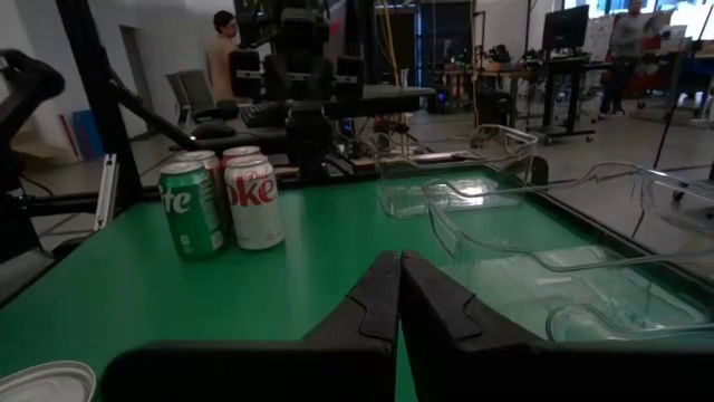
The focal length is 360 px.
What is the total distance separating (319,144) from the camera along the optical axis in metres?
0.74

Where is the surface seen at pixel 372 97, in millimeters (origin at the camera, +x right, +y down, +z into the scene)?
(35, -326, 1111)

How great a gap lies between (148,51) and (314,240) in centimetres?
530.1

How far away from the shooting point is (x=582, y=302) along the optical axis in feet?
1.16

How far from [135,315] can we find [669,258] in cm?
56.4

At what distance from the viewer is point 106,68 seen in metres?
0.65

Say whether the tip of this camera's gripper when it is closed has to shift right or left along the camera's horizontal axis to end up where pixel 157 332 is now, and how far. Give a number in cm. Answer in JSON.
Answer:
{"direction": "left", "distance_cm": 21.2}

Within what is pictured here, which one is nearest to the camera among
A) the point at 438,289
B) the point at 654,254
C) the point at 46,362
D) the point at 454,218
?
the point at 438,289

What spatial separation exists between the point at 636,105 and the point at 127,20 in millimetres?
6684

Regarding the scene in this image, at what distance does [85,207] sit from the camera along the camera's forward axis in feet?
2.33

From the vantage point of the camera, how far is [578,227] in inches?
19.71

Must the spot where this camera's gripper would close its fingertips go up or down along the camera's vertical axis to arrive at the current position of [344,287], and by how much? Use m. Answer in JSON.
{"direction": "down", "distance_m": 0.075}

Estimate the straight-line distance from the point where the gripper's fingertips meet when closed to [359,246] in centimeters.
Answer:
39.1

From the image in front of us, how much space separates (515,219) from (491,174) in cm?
21.9

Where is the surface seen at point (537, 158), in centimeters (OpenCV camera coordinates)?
(33.8, -8.9, 69.2)

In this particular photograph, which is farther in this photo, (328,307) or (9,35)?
(9,35)

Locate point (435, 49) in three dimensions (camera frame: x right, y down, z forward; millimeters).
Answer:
(984, -2029, 4747)

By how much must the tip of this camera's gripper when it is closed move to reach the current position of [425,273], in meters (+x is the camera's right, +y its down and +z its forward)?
(0.005, -0.002, -0.021)

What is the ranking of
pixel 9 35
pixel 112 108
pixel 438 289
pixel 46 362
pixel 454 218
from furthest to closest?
pixel 9 35
pixel 112 108
pixel 454 218
pixel 46 362
pixel 438 289

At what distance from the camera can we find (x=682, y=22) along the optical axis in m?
4.17

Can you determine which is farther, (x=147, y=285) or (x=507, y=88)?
(x=507, y=88)

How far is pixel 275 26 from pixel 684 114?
5804mm

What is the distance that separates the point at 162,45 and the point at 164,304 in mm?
5281

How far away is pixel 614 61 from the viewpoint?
14.047 feet

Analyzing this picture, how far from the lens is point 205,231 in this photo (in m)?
0.47

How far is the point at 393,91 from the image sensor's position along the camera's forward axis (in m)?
1.21

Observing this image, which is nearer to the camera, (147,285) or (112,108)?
(147,285)
